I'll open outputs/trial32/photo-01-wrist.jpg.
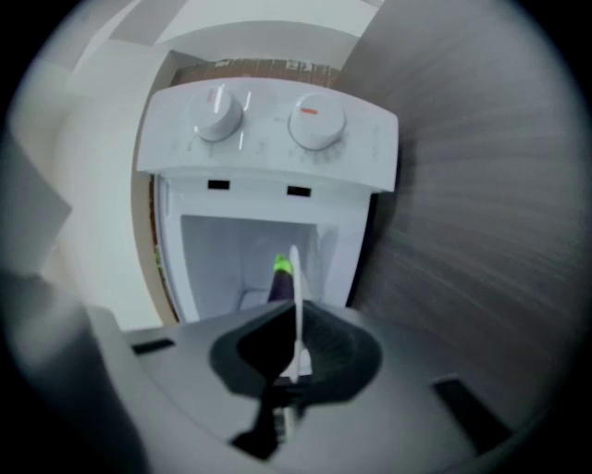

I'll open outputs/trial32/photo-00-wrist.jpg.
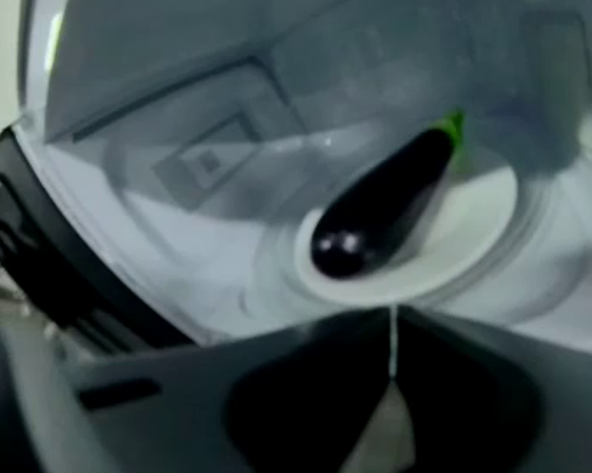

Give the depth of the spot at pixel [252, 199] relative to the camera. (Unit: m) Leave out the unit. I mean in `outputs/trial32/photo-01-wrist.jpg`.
0.127
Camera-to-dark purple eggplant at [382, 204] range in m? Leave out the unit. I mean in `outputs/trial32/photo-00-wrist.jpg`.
0.130
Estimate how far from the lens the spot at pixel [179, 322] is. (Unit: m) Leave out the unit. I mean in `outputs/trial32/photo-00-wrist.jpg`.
0.224
